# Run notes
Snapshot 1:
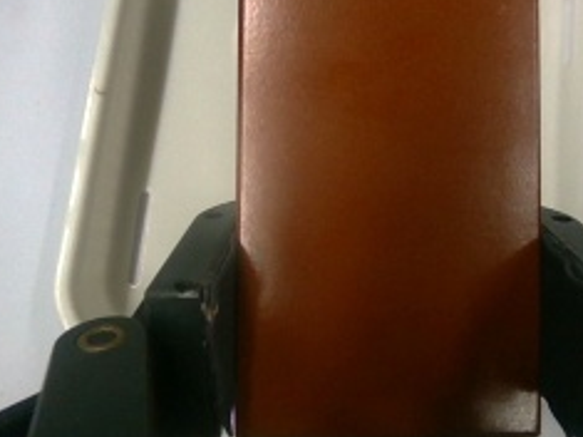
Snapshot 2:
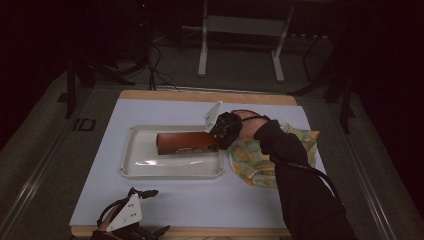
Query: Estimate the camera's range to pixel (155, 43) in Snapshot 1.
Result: 8.4 in
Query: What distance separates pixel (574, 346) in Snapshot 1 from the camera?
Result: 2.8 in
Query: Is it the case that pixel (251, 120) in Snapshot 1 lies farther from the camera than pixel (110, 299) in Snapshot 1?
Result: no
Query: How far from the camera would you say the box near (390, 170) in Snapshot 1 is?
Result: 3.2 in
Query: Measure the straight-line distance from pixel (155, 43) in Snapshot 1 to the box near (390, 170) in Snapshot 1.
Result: 6.4 in
